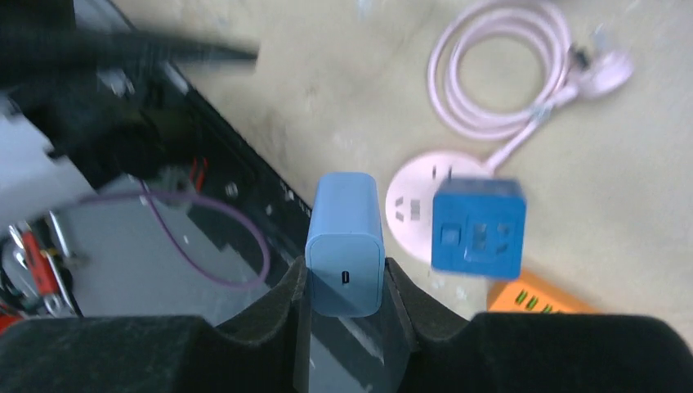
Q: In this gripper camera view, is the light-blue USB charger plug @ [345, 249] narrow enough to fit between fingers that open to 5.1 cm?
A: yes
Q: Which way, closer to the camera or farther from it, must the pink round socket @ [419, 176] be carried to arrive at the light-blue USB charger plug?
A: closer
Q: For a robot that picked up the dark-blue cube socket @ [480, 205], which way would it carry it to reach the light-blue USB charger plug, left or right in the frame?
A: left
Q: Does the light-blue USB charger plug need to move down or up in the image so that it reaches the pink round socket @ [419, 176]?
A: up
Q: To get the light-blue USB charger plug over to the dark-blue cube socket @ [480, 205], would it have to move closer to the camera or farther from the camera?
A: farther
